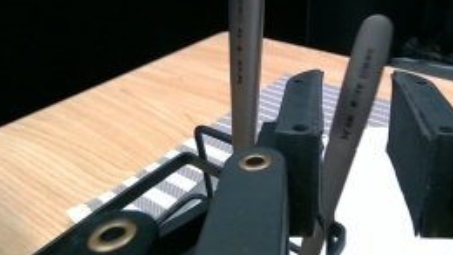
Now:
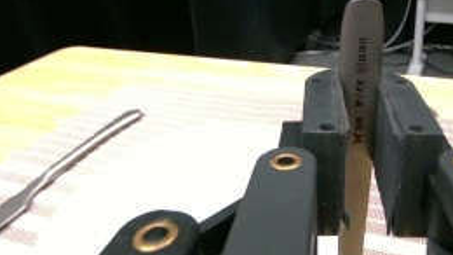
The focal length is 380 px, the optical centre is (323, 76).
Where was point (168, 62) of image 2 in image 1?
[320, 57]
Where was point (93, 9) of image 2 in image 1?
out of view
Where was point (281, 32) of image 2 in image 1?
hidden
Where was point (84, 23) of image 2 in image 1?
[210, 6]
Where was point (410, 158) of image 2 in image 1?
on the gripper
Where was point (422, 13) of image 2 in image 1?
out of view
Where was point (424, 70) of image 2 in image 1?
out of view
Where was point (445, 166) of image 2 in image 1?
on the gripper
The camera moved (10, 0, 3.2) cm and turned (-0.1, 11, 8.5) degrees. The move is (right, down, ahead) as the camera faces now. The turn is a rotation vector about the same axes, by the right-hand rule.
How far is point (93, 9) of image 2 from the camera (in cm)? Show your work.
In image 1: out of view, so can't triangulate
Estimated depth ≈ 134.8 cm
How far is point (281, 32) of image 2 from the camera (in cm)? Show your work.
In image 1: hidden, so can't triangulate
Estimated depth ≈ 174.3 cm
